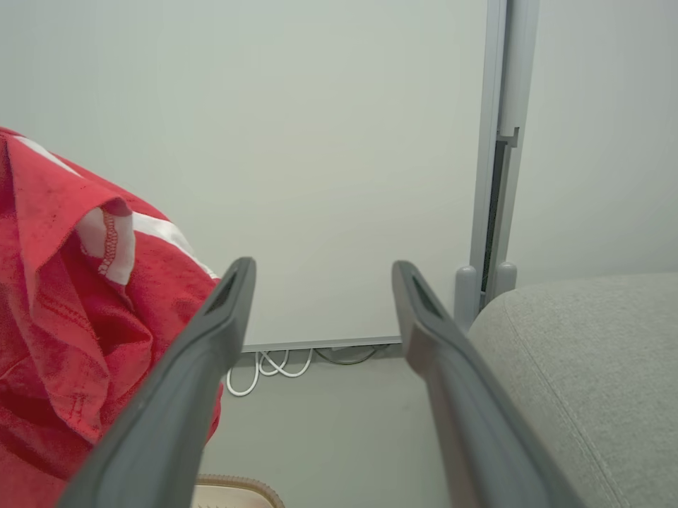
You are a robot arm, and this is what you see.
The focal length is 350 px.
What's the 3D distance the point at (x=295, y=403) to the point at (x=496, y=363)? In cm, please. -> Approximately 47.1 cm
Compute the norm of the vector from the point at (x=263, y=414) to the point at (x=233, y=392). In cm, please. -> Approximately 9.5 cm
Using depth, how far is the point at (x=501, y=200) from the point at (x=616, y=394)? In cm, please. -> Approximately 43.4 cm
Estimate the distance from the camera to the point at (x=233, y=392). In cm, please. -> Approximately 74.3 cm
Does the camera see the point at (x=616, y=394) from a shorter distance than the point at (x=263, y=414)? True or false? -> True
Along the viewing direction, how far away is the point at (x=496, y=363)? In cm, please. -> Approximately 37.0 cm
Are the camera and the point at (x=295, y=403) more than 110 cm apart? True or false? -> False
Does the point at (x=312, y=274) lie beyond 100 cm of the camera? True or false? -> False
